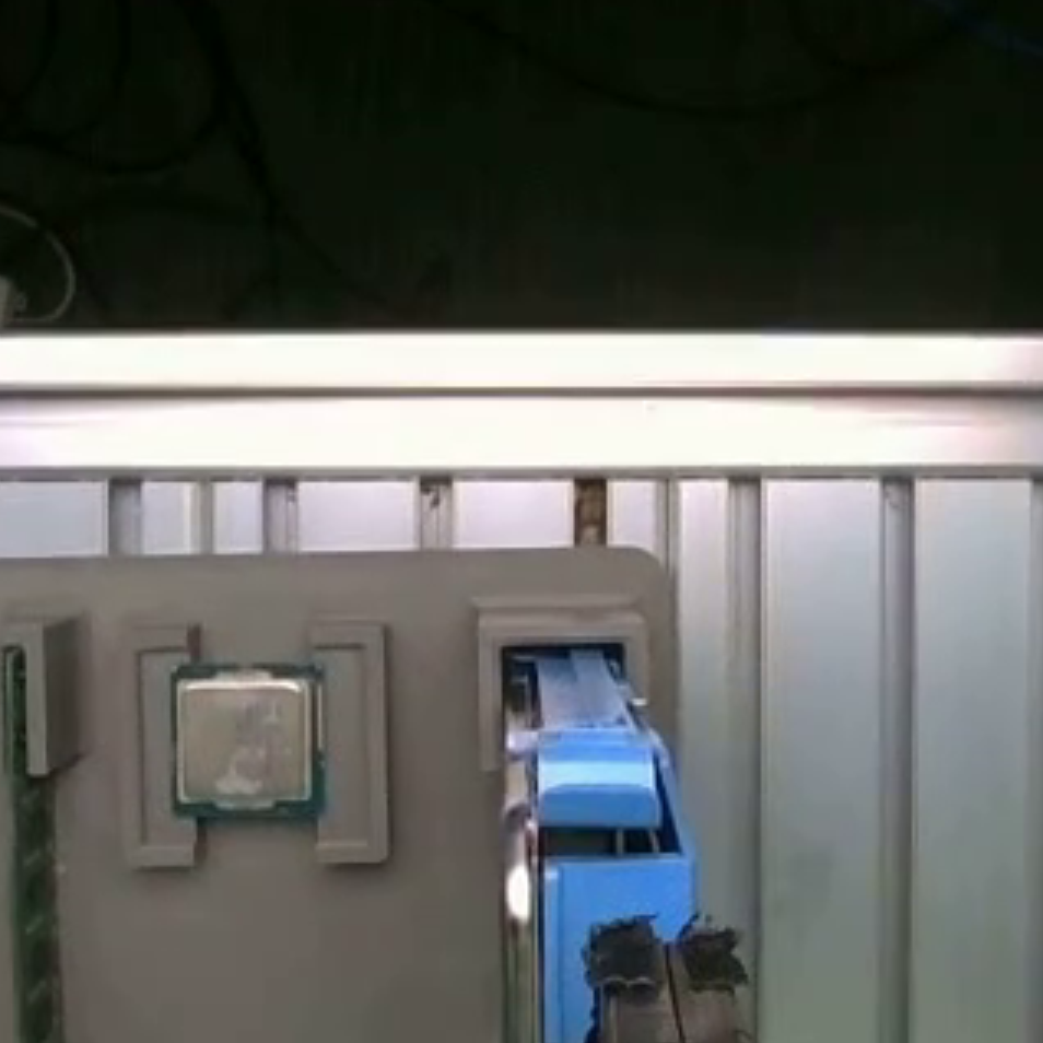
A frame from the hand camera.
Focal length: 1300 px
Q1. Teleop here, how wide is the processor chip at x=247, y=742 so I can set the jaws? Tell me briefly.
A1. Around 36 mm across.

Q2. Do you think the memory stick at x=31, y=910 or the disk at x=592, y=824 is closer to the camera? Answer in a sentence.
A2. The disk is closer to the camera.

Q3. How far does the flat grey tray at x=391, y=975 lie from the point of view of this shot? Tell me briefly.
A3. 326 mm from the camera.

